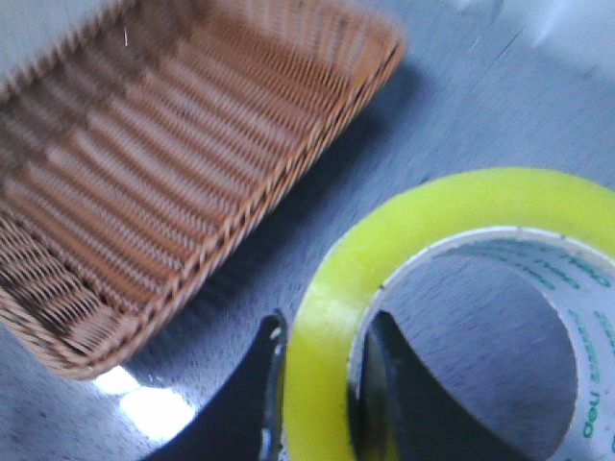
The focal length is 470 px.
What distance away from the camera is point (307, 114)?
39.6 centimetres

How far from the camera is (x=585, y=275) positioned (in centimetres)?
11.5

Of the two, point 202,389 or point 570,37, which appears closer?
point 202,389

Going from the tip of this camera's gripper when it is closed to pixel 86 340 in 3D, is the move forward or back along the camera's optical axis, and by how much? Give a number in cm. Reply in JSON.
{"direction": "forward", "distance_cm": 17.6}

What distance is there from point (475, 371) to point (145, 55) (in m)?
0.383

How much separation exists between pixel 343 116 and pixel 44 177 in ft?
0.826

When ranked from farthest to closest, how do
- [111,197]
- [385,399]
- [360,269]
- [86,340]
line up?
[111,197] > [86,340] > [360,269] > [385,399]

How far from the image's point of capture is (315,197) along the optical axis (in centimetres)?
37.9

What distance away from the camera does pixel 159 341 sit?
337mm

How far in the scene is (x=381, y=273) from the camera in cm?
9.8

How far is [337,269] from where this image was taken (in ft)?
0.334

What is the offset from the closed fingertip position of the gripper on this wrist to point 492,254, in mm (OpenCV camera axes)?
(50, -22, 15)

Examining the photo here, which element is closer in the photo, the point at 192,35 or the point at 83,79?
the point at 83,79

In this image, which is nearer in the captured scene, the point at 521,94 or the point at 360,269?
the point at 360,269

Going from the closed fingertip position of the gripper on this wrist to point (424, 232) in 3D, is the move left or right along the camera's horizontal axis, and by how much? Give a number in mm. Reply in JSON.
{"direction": "right", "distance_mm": 23}

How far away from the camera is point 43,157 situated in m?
0.401

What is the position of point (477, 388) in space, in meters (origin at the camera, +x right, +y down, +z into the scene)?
(0.109, 0.111, 0.312)

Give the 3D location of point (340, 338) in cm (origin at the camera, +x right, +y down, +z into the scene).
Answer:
(0.6, 2.4, 9.7)

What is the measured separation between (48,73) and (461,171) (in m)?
0.346

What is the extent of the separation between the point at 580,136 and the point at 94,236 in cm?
39.6

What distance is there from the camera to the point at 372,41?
0.363m

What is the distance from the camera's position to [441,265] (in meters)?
0.350

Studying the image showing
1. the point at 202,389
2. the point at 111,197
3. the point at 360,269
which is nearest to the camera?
the point at 360,269

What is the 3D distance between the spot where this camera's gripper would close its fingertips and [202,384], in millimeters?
235

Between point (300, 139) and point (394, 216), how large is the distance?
29.3cm

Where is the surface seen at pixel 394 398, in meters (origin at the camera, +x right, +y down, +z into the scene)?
(0.013, 0.028, 0.074)

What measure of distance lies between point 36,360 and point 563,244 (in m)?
0.355
